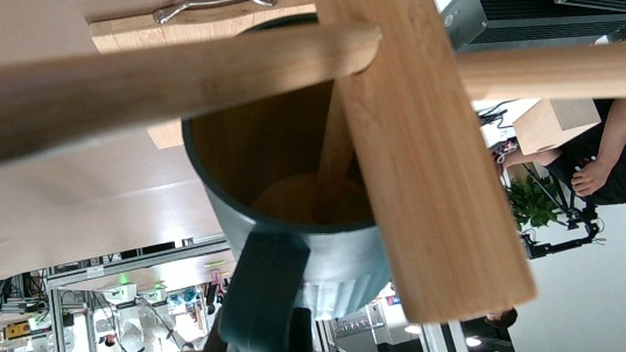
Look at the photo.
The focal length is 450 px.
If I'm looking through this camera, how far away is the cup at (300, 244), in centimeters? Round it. ~13cm
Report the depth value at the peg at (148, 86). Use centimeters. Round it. ~7cm
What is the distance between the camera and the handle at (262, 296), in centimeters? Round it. ~12cm
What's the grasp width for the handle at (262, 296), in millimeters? ~18mm
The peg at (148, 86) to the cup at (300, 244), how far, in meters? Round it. ~0.07m
